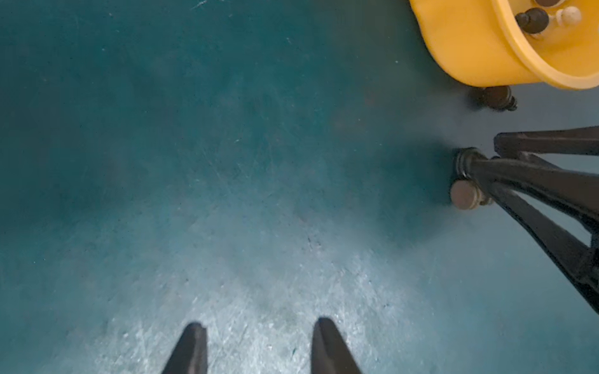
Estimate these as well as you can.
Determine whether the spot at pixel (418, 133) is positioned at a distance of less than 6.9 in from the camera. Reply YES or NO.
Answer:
NO
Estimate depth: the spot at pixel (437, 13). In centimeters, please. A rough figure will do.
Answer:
approximately 23 cm
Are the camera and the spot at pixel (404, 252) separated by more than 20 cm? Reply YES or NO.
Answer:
YES
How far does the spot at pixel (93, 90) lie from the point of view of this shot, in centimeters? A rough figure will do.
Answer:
approximately 17 cm
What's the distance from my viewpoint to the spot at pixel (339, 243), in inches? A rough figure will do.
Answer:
approximately 9 in
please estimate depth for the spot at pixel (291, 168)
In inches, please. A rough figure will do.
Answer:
approximately 8 in
